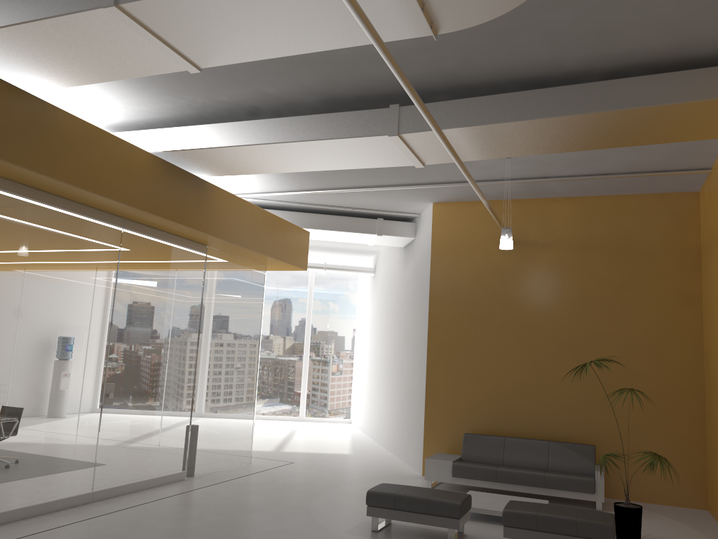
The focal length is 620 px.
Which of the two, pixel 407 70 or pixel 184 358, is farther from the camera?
pixel 184 358

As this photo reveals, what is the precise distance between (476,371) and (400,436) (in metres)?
2.58

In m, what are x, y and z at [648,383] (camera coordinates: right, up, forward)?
(4.20, -1.65, 9.00)

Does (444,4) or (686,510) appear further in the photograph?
(686,510)

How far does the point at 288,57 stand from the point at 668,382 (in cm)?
697

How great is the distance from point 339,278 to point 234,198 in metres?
9.73

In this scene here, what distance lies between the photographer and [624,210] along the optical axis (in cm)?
951

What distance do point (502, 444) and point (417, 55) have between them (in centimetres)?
599

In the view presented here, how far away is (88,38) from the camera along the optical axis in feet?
16.0

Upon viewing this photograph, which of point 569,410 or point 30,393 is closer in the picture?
point 30,393

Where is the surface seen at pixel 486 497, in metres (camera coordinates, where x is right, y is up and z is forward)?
(1.60, -2.86, 7.80)

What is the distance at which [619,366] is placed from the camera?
30.1 feet

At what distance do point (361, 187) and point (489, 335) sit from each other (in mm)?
3123

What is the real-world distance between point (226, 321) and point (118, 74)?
4.78m

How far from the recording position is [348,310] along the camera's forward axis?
1832cm

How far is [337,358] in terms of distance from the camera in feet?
59.3

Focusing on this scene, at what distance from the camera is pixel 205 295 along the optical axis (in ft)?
29.6

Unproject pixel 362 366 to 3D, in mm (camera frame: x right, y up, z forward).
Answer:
(85, -2611, 16719)

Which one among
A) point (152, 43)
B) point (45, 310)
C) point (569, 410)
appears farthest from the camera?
point (569, 410)

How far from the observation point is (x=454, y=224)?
34.2 feet

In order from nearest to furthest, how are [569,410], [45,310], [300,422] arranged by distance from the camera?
[45,310] → [569,410] → [300,422]

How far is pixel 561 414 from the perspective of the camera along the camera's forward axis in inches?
369

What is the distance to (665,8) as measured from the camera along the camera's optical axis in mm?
4719
